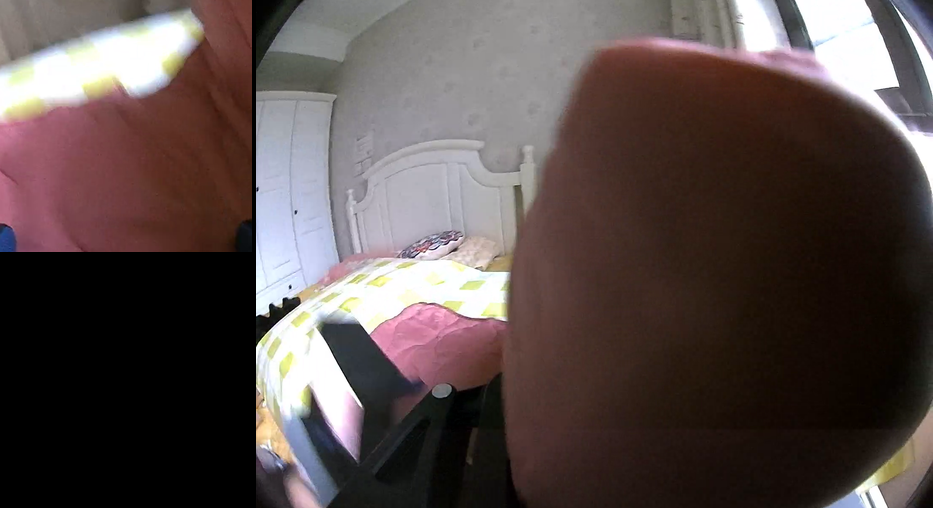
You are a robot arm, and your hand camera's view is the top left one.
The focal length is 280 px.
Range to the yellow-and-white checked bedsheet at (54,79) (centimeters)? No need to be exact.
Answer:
41 centimeters
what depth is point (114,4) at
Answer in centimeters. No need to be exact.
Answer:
123 centimeters
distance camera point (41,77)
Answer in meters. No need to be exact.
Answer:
0.44 meters
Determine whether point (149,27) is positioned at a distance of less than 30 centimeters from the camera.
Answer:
no
